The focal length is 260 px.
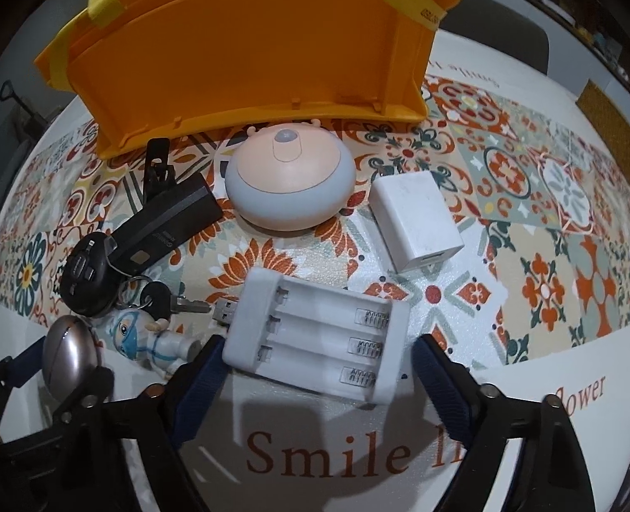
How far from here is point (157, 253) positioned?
0.130 meters

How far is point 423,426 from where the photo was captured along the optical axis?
0.097 meters

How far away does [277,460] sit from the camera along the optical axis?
9.4 cm

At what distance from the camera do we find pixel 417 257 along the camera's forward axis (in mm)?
110

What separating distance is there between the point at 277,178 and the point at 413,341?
10.2cm

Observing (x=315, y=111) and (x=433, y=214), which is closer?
(x=433, y=214)

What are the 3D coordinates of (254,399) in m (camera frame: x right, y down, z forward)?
(-0.029, 0.067, 0.106)

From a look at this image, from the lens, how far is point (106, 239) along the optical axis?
0.366ft

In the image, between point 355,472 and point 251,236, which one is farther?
point 251,236

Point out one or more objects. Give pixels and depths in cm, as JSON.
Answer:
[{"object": "white battery charger", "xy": [317, 335], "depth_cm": 10.4}]

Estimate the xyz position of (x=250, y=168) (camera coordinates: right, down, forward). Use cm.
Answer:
(-3.2, -4.3, 12.0)

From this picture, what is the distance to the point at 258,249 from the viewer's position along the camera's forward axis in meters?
0.137

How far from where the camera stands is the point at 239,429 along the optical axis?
0.328ft

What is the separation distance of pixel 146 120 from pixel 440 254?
23.5 cm

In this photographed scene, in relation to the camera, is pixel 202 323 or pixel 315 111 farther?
pixel 315 111

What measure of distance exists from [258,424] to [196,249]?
0.100 metres

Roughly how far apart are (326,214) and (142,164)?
0.170 m

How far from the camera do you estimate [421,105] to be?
0.503ft
